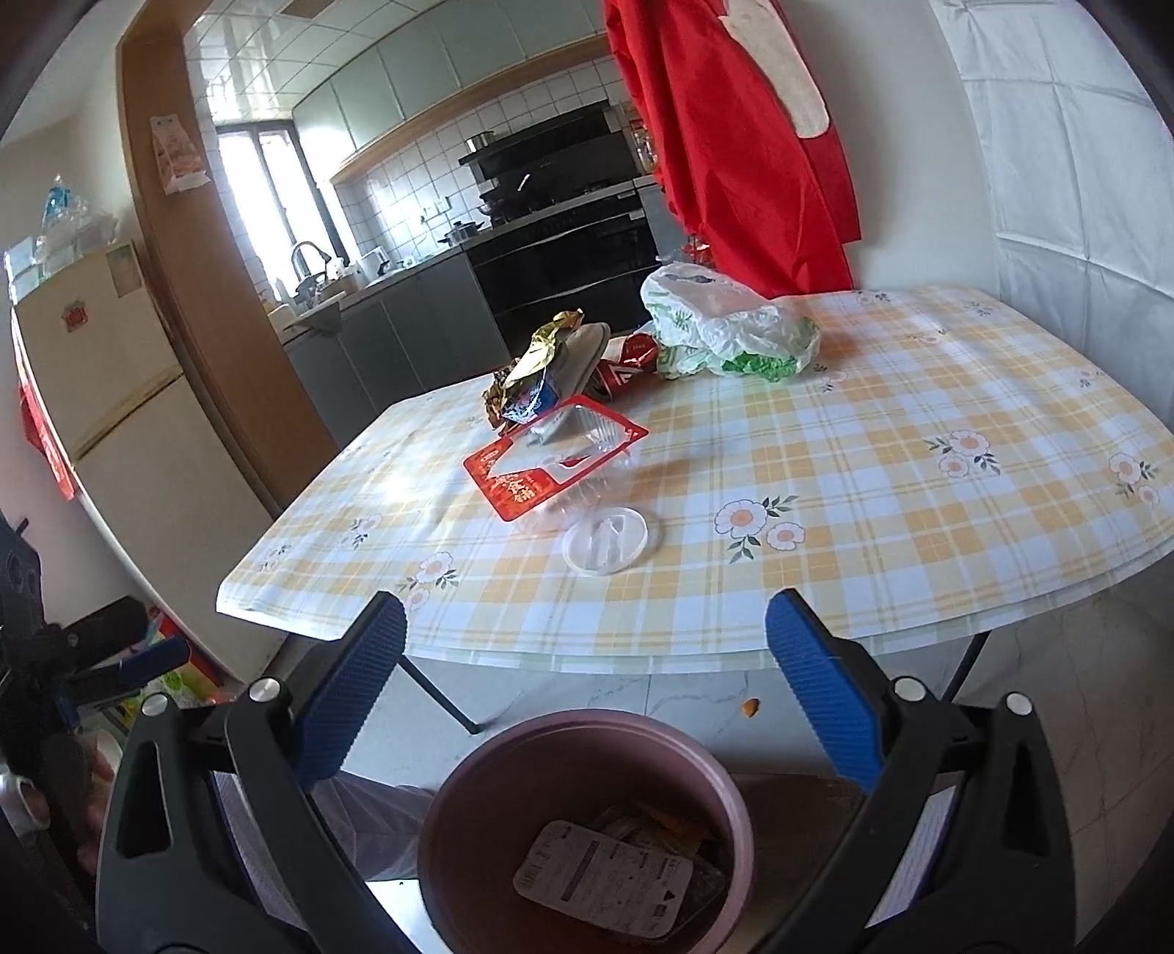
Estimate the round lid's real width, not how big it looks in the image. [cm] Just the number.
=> 7.2
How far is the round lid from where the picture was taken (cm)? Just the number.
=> 34.0
